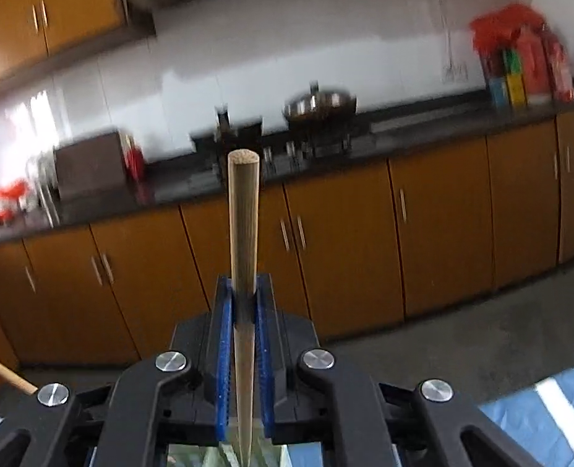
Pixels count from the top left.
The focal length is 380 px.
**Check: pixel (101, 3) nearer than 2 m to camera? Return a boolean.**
True

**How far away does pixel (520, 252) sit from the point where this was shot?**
1.43 m, roughly.

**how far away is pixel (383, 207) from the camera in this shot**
It's 1.35 m away.

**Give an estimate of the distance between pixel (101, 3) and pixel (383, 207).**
My estimate is 1.41 m.

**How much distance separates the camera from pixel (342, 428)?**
Maybe 0.06 m.

